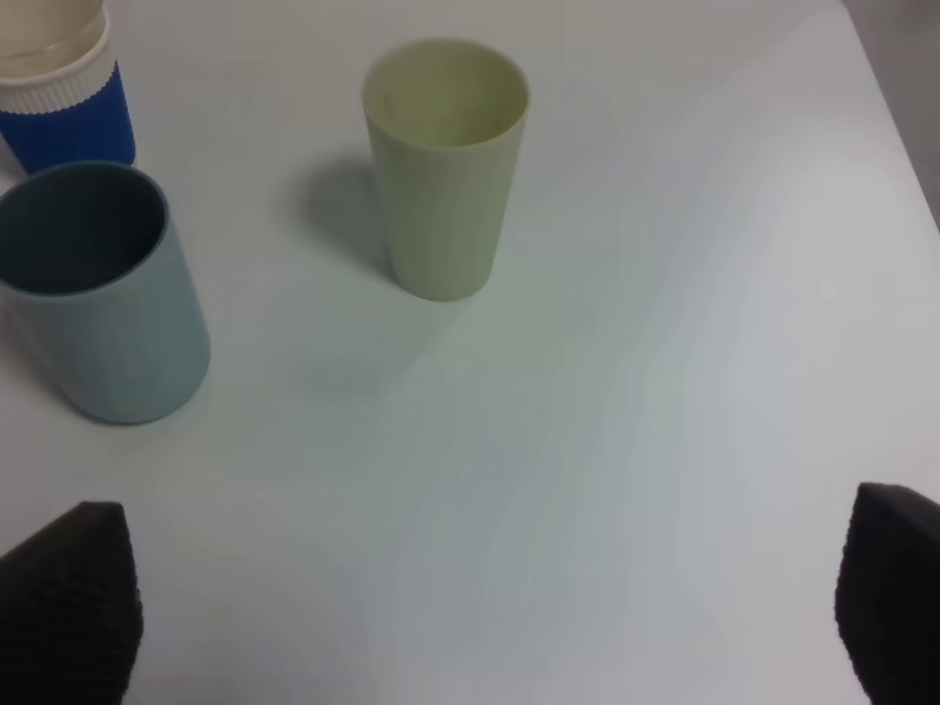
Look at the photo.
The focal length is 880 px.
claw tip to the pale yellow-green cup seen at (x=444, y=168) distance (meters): 0.262
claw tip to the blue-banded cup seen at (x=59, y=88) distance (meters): 0.383
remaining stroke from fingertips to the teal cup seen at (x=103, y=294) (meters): 0.204
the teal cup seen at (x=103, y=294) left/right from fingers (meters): 0.133 to the left
